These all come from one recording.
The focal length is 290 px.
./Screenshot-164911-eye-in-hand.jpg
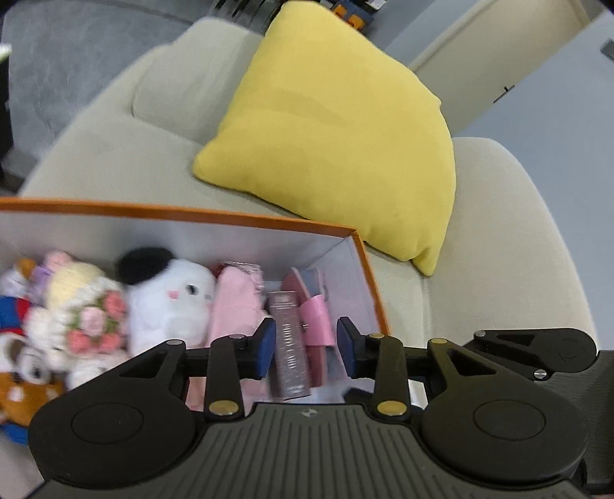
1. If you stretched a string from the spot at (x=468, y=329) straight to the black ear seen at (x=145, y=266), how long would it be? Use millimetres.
about 443 mm
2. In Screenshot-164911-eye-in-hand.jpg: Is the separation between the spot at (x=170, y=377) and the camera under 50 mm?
nope
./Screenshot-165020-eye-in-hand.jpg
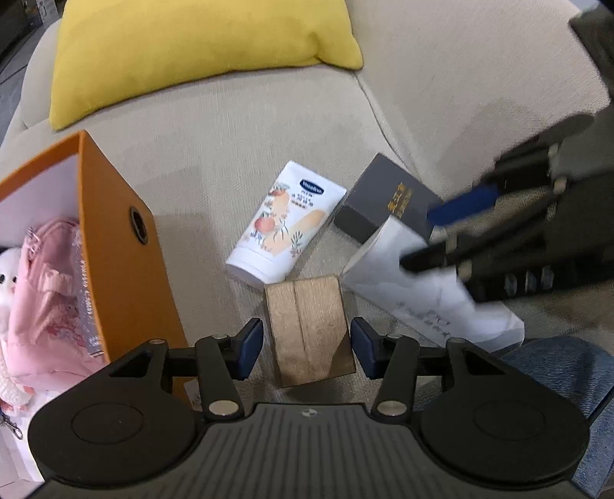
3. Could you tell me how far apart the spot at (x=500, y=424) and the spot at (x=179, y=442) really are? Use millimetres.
about 72 mm
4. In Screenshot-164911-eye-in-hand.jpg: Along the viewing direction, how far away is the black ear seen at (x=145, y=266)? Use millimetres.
about 189 mm
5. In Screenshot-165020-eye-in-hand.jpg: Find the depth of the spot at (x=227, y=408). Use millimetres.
about 61 mm
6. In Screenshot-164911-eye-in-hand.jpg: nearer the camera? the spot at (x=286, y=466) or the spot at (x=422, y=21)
the spot at (x=286, y=466)
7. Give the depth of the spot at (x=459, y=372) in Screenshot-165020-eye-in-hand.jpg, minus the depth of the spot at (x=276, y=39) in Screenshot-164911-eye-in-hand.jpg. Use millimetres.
-201 mm
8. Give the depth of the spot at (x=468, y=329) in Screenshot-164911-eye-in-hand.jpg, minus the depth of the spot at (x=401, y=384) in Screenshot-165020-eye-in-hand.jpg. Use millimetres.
327 mm
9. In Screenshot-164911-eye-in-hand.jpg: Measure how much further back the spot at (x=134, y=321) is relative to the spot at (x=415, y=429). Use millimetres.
about 123 mm
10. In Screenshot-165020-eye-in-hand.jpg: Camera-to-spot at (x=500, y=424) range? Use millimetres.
about 47 mm
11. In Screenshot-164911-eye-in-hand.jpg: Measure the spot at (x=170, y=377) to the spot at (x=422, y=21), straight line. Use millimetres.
about 1818 mm
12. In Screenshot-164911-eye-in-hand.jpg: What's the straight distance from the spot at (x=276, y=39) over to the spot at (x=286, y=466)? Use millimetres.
about 379 mm
